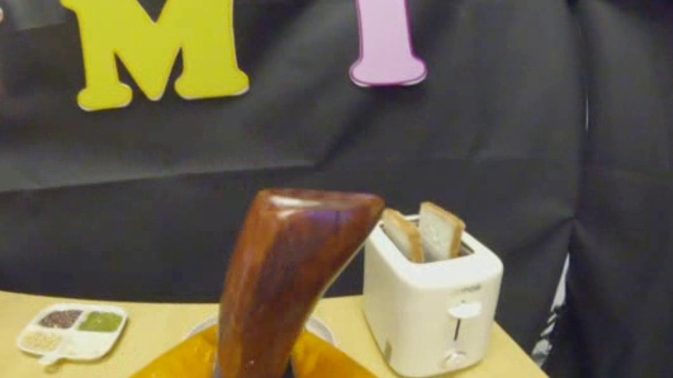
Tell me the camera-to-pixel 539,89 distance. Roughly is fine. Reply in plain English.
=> It's 0.83 meters away.
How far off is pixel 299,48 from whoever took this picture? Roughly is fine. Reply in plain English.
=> Around 0.76 meters.
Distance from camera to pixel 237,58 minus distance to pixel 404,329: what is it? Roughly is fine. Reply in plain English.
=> 0.32 meters farther.
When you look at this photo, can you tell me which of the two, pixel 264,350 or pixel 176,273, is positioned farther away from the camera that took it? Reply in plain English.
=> Pixel 176,273, it's more distant.
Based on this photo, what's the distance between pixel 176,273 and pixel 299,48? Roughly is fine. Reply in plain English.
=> Just about 0.59 meters.
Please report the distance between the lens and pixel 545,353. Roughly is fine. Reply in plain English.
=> That's 1.02 meters.
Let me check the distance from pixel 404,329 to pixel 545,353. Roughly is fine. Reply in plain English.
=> Somewhere around 0.90 meters.
